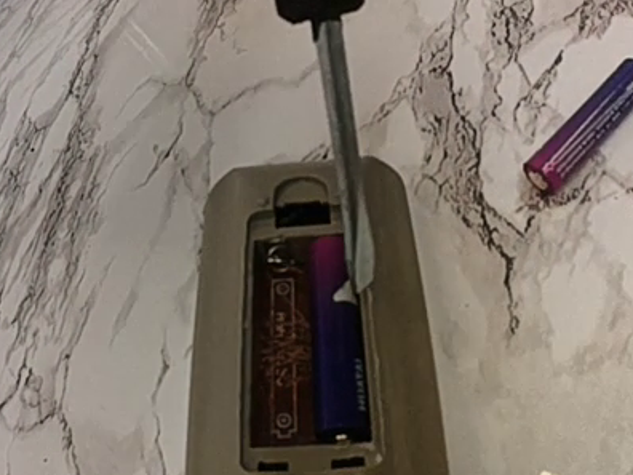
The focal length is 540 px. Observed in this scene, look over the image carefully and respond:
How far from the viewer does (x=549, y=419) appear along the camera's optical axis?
9.8 cm

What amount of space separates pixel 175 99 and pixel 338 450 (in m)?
0.175

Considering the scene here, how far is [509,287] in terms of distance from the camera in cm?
11.6

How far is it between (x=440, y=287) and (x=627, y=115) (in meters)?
0.066

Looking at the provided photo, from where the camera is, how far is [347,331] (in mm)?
101

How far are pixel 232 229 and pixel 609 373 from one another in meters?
0.086

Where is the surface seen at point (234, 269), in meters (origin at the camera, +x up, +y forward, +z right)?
(-0.007, 0.111, -0.017)

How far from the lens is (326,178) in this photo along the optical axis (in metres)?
0.123

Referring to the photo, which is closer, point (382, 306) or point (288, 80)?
point (382, 306)

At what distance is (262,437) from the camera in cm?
9.0

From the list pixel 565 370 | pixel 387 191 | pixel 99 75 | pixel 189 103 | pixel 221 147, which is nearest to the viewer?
pixel 565 370

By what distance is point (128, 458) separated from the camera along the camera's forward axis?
14.2 cm

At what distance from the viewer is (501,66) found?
5.78 inches

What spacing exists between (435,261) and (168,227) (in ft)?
0.314

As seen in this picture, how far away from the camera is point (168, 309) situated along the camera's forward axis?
16.2cm

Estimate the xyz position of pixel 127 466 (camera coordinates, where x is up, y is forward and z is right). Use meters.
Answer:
(-0.066, 0.141, -0.055)

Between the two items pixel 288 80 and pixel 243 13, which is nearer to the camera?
pixel 288 80

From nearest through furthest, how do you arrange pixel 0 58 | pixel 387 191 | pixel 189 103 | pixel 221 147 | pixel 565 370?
1. pixel 565 370
2. pixel 387 191
3. pixel 221 147
4. pixel 189 103
5. pixel 0 58

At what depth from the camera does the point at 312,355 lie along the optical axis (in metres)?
0.100

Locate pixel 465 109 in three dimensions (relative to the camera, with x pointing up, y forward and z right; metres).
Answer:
(0.036, 0.146, 0.042)

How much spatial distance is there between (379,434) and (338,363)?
0.051ft

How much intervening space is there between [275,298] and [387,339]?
0.024 m
